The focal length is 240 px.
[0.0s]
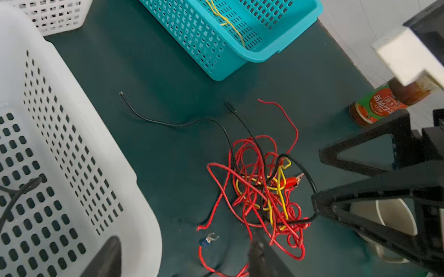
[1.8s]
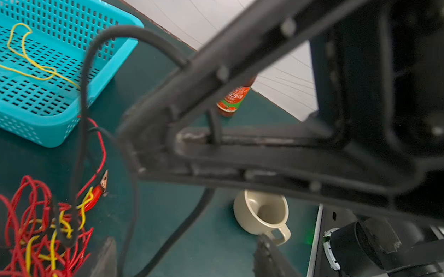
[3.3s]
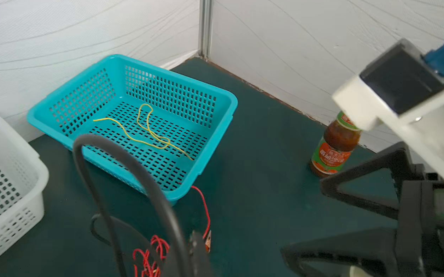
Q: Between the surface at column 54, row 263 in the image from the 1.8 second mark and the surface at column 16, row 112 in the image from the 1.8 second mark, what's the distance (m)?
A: Roughly 0.145 m.
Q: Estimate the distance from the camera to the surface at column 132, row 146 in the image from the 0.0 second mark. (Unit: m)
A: Roughly 0.290 m.
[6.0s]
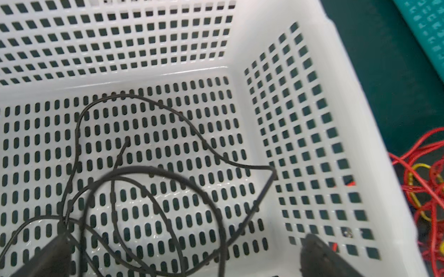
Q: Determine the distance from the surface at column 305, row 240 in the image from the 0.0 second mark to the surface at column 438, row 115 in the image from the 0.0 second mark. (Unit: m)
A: Roughly 0.207 m.
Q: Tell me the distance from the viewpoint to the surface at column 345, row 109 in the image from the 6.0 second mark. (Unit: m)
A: Roughly 0.171 m.
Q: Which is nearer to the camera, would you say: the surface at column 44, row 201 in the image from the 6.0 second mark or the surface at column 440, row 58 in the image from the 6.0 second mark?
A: The surface at column 44, row 201 in the image from the 6.0 second mark.
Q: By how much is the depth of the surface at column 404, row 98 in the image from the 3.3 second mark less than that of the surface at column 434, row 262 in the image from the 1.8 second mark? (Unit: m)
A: 0.143 m.
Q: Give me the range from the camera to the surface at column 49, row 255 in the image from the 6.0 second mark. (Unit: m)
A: Roughly 0.080 m.
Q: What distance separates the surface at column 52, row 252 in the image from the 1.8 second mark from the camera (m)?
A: Roughly 0.210 m.
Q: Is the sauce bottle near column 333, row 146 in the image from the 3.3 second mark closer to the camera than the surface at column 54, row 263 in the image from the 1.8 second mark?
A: No.
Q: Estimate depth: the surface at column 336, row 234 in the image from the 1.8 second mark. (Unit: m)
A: Roughly 0.387 m.
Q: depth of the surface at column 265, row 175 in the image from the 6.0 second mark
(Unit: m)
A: Roughly 0.245 m.
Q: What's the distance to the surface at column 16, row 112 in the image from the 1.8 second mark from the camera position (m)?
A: Roughly 0.209 m.
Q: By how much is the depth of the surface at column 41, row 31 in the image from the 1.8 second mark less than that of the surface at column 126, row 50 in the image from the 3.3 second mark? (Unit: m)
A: 0.193 m.
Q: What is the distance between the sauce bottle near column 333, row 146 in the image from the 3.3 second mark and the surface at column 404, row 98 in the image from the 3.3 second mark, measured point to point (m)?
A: Roughly 0.327 m.
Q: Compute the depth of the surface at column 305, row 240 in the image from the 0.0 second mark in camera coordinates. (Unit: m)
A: Roughly 0.357 m.
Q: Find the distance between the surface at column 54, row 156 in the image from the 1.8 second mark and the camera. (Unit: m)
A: Roughly 0.301 m.
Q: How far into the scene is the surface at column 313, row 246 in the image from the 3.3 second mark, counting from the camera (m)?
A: Roughly 0.171 m.
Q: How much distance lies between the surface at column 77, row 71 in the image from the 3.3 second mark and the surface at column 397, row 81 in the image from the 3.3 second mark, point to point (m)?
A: Roughly 0.580 m.
